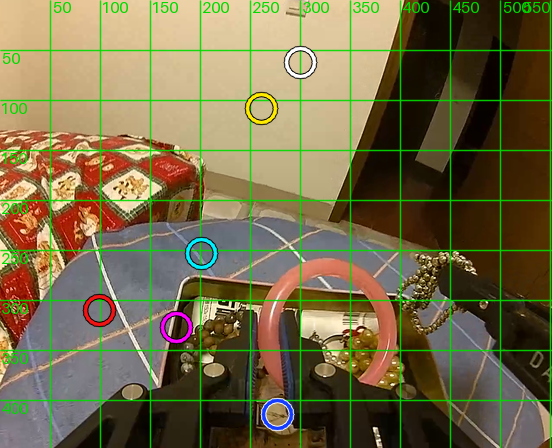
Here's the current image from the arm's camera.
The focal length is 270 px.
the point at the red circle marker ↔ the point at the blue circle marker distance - 6.3 in
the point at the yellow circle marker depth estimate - 46.5 in
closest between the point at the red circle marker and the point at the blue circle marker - the point at the blue circle marker
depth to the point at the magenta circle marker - 6.2 in
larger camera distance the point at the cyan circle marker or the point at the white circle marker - the point at the white circle marker
